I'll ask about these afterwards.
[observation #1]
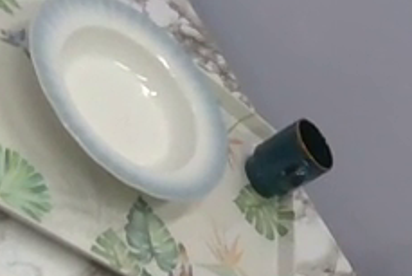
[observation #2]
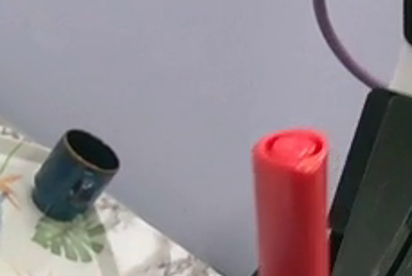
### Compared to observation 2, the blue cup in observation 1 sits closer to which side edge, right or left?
right

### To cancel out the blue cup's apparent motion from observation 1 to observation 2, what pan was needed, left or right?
left

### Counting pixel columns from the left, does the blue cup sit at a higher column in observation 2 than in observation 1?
no

